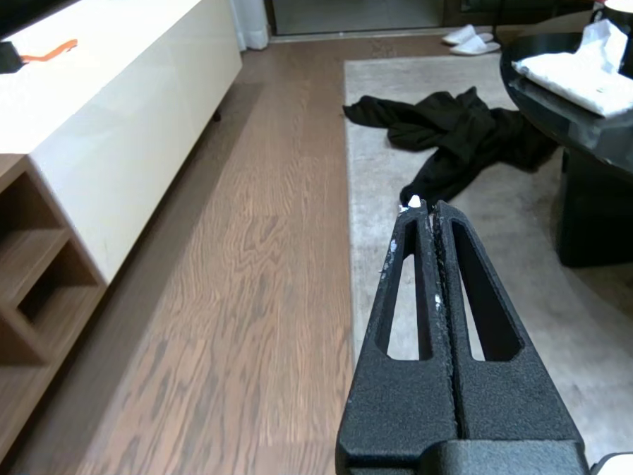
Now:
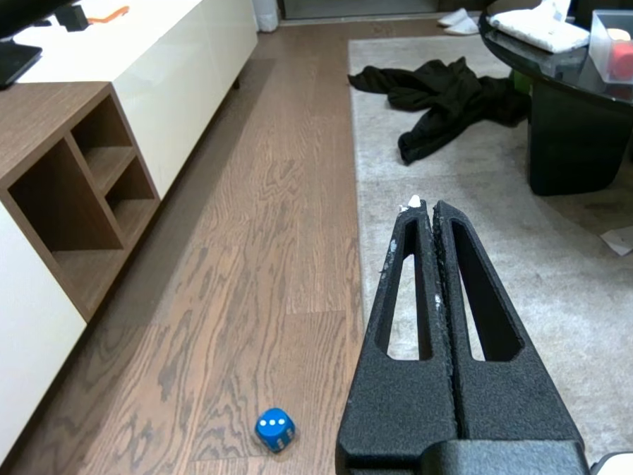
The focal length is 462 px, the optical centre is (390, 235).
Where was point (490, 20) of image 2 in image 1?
[516, 65]
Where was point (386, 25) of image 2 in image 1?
[386, 43]
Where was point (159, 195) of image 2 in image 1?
[106, 278]
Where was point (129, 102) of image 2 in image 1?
[58, 174]
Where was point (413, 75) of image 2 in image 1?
[416, 110]
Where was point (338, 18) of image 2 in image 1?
[334, 34]
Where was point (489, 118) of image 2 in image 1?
[505, 160]
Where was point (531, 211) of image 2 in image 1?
[560, 289]
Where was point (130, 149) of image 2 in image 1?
[59, 232]
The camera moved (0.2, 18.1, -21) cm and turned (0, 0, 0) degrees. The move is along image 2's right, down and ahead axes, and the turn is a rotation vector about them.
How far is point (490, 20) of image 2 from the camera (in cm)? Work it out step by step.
Match in image 1: (516, 65)
Lens distortion: small
Without the rotation = (516, 65) rotated by (0, 0, 0) degrees = (516, 65)
Parallax in y = 65 - 20 = 45 px
Pixels from centre = 65 - 235 = -170 px
Depth = (focal length * move down - pixels from centre * move ahead) / parallax = (462 * 18.1 - (-170) * (-21)) / 45 = (8362.2 - 3570) / 45 = 4792.2 / 45 = 106.5 cm
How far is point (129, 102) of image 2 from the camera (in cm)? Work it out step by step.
Match in image 1: (58, 174)
Lens distortion: small
Without the rotation = (58, 174) rotated by (0, 0, 0) degrees = (58, 174)
Parallax in y = 174 - 102 = 72 px
Pixels from centre = 174 - 235 = -61 px
Depth = (focal length * move down - pixels from centre * move ahead) / parallax = (462 * 18.1 - (-61) * (-21)) / 72 = (8362.2 - 1281) / 72 = 7081.2 / 72 = 98.3 cm
